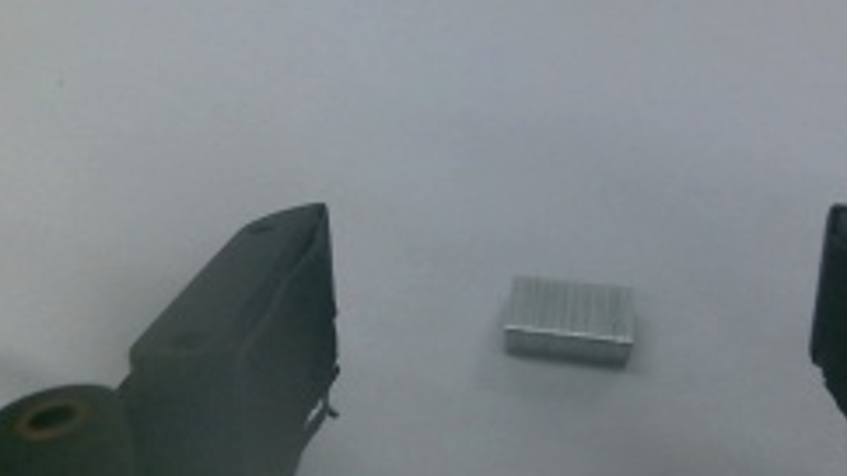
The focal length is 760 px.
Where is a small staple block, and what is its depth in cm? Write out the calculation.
Location: (572, 323)
Endpoints: (509, 314), (631, 328)
Apparent size = sqrt((631 - 509)^2 + (328 - 314)^2) = 123 px
Actual size ≈ 2.3 cm
Depth = focal length * actual size / apparent size = 760 * 2.3 / 123 = 14.2 cm
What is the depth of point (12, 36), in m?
0.209
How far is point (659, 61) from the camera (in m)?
0.203
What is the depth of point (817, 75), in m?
0.200
